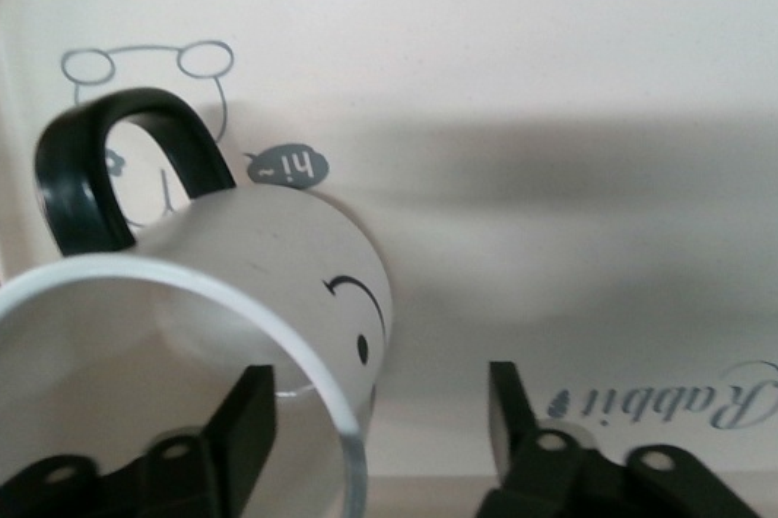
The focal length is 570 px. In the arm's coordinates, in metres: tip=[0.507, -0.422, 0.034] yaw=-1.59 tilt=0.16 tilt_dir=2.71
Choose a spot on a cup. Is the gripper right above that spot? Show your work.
Cup: at (113, 346)
Spot straight below the gripper: (382, 390)
Offset right in the image ≈ -0.084 m
Offset up in the image ≈ 0.008 m
Image right, in the arm's axes = (cos(yaw), sin(yaw)) = (cos(-1.59), sin(-1.59)) = (-0.019, -1.000)
Image up, in the arm's axes = (-sin(yaw), cos(yaw)) = (1.000, -0.019)
Move = offset right * image right + offset up * image up = -0.084 * (-0.019, -1.000) + 0.008 * (1.000, -0.019) = (0.010, 0.084) m
New position = tip + move = (0.507, -0.422) + (0.010, 0.084) = (0.517, -0.338) m
Distance to move = sqrt(0.010^2 + 0.084^2) = 0.085 m
Lined up (within 0.02 m)? 0.085 >= 0.02, so no
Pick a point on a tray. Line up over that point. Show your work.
Tray: at (586, 105)
Spot straight below the gripper: (382, 390)
Offset right in the image ≈ 0.064 m
Offset up in the image ≈ 0.077 m
Image right, in the arm's axes = (cos(yaw), sin(yaw)) = (cos(-1.59), sin(-1.59)) = (-0.019, -1.000)
Image up, in the arm's axes = (-sin(yaw), cos(yaw)) = (1.000, -0.019)
Move = offset right * image right + offset up * image up = 0.064 * (-0.019, -1.000) + 0.077 * (1.000, -0.019) = (0.076, -0.065) m
New position = tip + move = (0.507, -0.422) + (0.076, -0.065) = (0.583, -0.487) m
Distance to move = sqrt(0.076^2 + (-0.065)^2) = 0.100 m
Already lined up (within 0.02 m)? 0.100 >= 0.02, so no
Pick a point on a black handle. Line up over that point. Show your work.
Black handle: at (83, 215)
Spot straight below the gripper: (382, 390)
Offset right in the image ≈ -0.059 m
Offset up in the image ≈ 0.064 m
Image right, in the arm's axes = (cos(yaw), sin(yaw)) = (cos(-1.59), sin(-1.59)) = (-0.019, -1.000)
Image up, in the arm's axes = (-sin(yaw), cos(yaw)) = (1.000, -0.019)
Move = offset right * image right + offset up * image up = -0.059 * (-0.019, -1.000) + 0.064 * (1.000, -0.019) = (0.065, 0.058) m
New position = tip + move = (0.507, -0.422) + (0.065, 0.058) = (0.572, -0.364) m
Distance to move = sqrt(0.065^2 + 0.058^2) = 0.087 m
Already lined up (within 0.02 m)? 0.087 >= 0.02, so no
